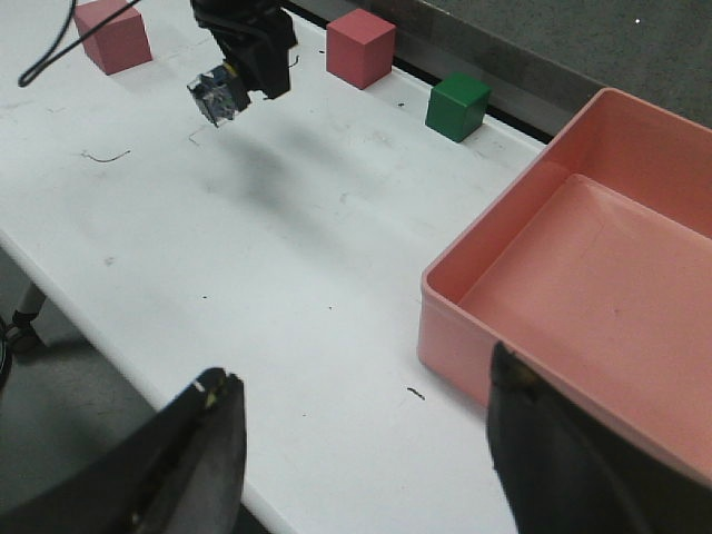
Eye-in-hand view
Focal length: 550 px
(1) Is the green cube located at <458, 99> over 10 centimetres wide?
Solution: No.
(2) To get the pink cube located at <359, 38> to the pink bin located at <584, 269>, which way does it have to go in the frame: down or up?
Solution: Down.
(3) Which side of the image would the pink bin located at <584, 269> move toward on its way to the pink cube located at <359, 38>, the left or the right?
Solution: Left.
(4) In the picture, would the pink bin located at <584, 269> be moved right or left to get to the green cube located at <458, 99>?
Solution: Left.
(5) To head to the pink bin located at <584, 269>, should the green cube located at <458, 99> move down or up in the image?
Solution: Down.
